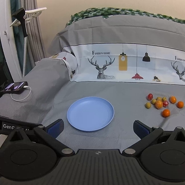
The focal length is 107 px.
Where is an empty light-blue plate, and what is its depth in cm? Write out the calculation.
Location: (90, 113)
Edges: (67, 118), (114, 110)
Apparent size = sqrt((114 - 67)^2 + (118 - 110)^2) = 48 px
Actual size ≈ 19.6 cm
Distance from the camera = focal length * actual size / apparent size = 107 * 19.6 / 48 = 43.7 cm
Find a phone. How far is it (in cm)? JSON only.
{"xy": [14, 87], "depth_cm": 35.2}
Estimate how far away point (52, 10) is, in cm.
72.0
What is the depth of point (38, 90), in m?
0.405
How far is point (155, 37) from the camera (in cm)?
57.9
